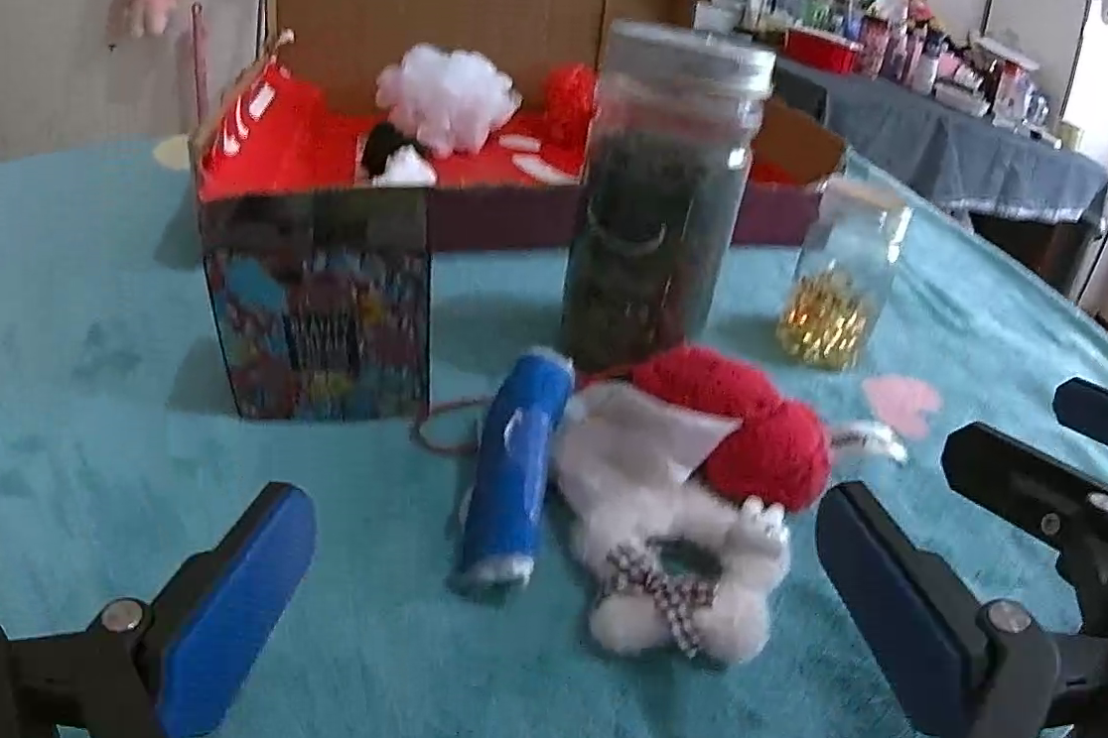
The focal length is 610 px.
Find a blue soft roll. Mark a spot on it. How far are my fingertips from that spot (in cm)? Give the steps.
Where the fingertips would meet: pixel (562, 472), depth ≈ 13.1 cm
Blue soft roll: pixel (525, 411), depth ≈ 17.5 cm
Ahead = object depth − fingertip depth = 17.5 − 13.1 = 4.4 cm
Right of the fingertips ≈ -1.1 cm
Down from the fingertips ≈ -0.6 cm
Total distance = √(ahead² + right² + down²) = √(4.4² + (-1.1)² + (-0.6)²) = 4.6 cm
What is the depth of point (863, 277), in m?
0.231
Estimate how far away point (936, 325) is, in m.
0.300
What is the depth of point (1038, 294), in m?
0.359
